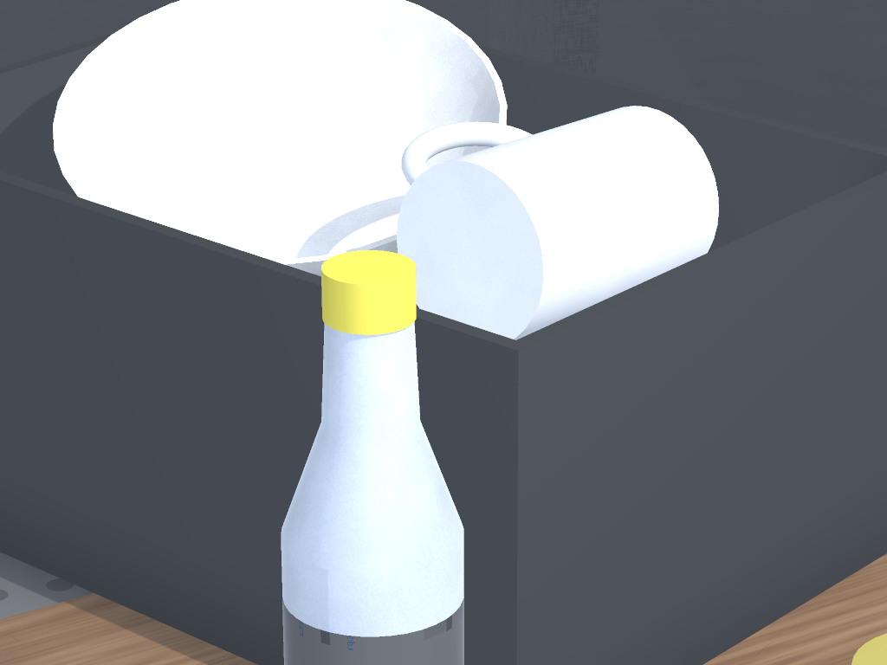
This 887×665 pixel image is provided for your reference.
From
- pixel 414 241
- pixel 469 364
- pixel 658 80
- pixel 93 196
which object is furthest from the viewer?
pixel 658 80

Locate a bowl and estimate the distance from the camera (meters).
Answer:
(270, 119), 1.376 meters

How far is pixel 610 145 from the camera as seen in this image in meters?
1.226

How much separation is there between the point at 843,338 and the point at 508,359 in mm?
209

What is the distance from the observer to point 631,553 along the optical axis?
117.6cm

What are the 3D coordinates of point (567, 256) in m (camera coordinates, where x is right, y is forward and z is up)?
(0.047, 1.186, 0.029)

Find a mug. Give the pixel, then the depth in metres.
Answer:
[552,216], 1.181 metres

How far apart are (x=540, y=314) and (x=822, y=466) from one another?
151mm

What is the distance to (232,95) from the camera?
137.6 cm

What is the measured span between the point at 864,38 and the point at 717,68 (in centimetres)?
23.4

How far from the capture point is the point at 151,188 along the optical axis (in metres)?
1.338

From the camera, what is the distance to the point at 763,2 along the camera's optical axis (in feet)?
13.798

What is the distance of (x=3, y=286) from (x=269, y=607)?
0.175 meters

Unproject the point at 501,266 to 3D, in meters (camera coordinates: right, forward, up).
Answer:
(0.022, 1.189, 0.025)

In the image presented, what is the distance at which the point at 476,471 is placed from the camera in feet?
3.680

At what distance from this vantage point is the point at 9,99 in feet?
4.559

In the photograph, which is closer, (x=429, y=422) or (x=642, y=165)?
(x=429, y=422)

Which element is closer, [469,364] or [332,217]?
[469,364]

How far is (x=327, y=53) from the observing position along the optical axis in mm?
1379
